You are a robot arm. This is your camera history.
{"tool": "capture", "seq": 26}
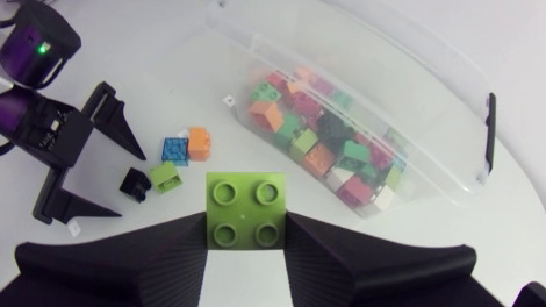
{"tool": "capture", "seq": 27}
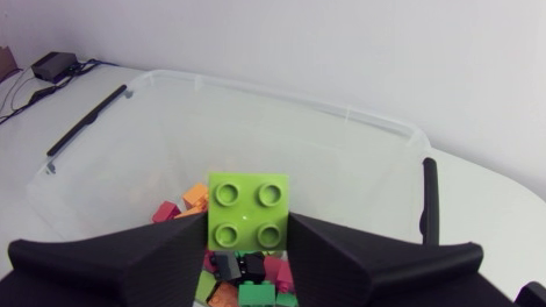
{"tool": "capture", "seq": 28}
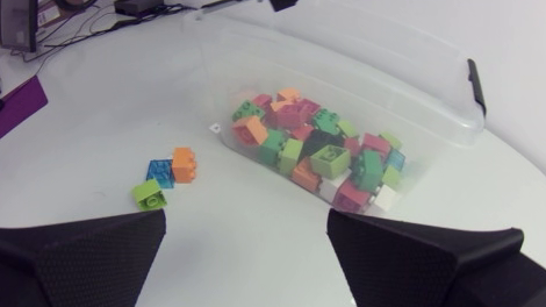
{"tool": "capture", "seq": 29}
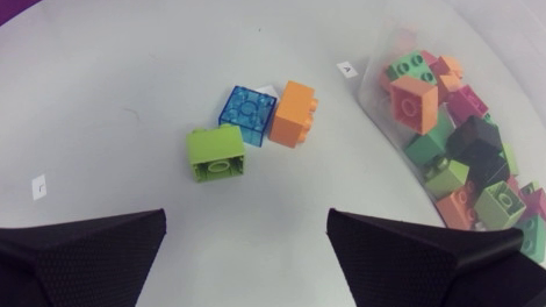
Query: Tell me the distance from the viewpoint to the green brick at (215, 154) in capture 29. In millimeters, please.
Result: 143mm
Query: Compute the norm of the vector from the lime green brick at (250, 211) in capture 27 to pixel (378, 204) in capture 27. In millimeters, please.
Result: 169mm
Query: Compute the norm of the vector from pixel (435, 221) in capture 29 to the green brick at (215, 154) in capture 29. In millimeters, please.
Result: 170mm
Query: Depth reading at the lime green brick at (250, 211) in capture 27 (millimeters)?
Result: 99mm
